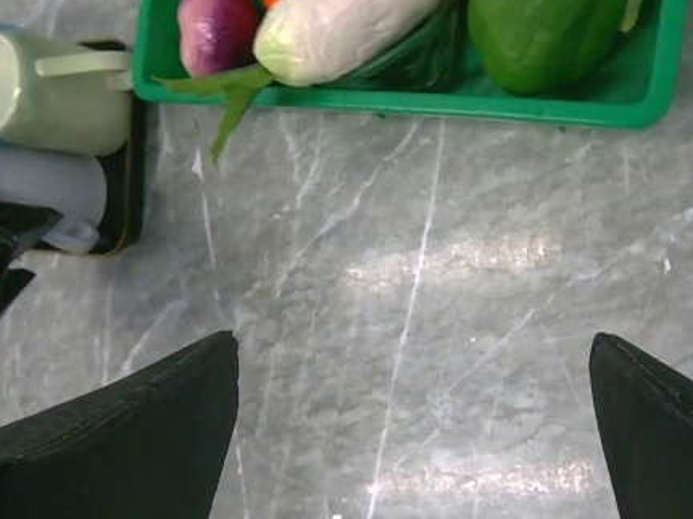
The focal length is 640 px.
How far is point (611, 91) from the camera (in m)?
0.371
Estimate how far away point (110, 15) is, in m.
0.552
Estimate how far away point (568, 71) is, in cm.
34.2
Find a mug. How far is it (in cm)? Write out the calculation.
Location: (42, 92)
Endpoints: (39, 149), (61, 40)
Size in the image = sqrt((61 - 39)**2 + (149 - 40)**2) = 111 px
Physical size ~ 8.5 cm
Distance from the camera = focal length * physical size / size in the image = 640 * 8.5 / 111 = 49.0 cm
